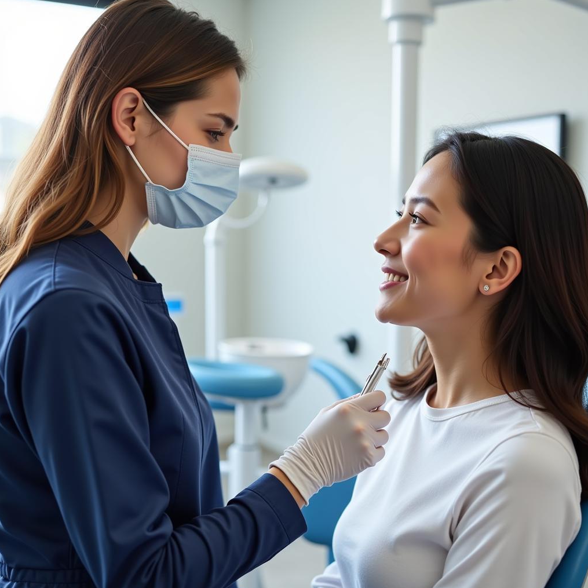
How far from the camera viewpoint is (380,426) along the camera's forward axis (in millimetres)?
1032

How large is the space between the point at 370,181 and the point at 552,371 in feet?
7.93

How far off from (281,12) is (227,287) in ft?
5.52

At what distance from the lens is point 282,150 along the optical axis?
4009 millimetres

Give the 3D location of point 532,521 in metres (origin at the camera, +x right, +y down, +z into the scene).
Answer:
(0.32, 0.31, 0.90)

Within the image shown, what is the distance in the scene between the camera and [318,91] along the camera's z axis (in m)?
3.72

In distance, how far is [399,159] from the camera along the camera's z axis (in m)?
1.58

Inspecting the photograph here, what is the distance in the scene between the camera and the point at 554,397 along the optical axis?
1049mm

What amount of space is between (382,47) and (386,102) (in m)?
0.27

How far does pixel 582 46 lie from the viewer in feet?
7.87

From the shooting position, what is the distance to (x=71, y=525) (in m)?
0.78

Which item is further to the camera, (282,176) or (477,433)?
(282,176)

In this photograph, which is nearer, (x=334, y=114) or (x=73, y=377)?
(x=73, y=377)

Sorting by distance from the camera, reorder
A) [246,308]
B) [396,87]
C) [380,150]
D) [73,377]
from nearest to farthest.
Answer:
1. [73,377]
2. [396,87]
3. [380,150]
4. [246,308]

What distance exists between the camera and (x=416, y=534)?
1.03 meters

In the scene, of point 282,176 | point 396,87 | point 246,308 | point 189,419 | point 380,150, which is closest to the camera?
point 189,419

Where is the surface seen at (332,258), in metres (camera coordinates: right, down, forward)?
(0.21, -0.20, 3.67)

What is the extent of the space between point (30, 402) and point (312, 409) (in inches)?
125

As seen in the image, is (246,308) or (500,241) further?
(246,308)

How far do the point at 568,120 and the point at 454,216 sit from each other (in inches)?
63.3

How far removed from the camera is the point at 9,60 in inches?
135

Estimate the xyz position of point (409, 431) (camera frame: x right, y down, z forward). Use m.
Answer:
(0.21, 0.25, 1.21)

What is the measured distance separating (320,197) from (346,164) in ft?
0.94
